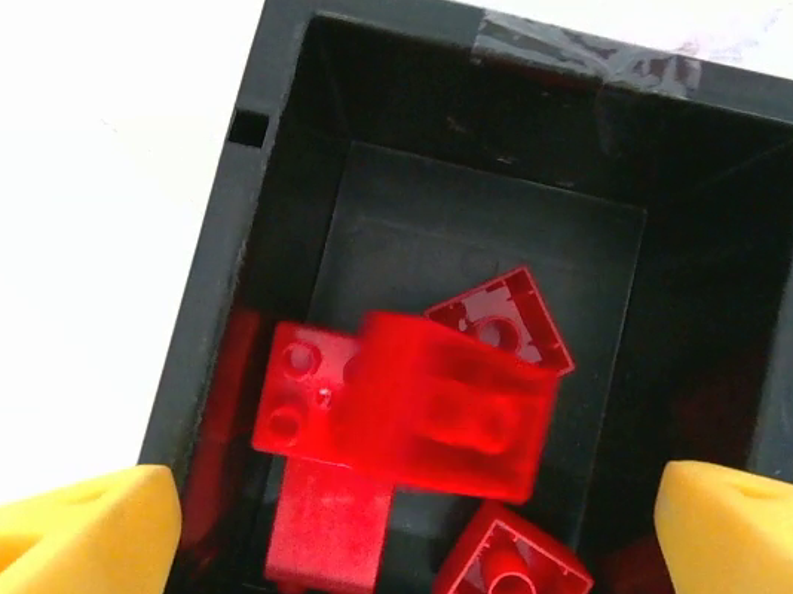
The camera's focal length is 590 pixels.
From the camera's view, the hand is located, with respect to the red lego at [507, 573], on the left.
best vertical move in the frame to get closer to the black container at [425, 146]: up
Looking at the image, the red lego at [507, 573] is positioned relative to the black container at [425, 146] in this vertical direction: down.
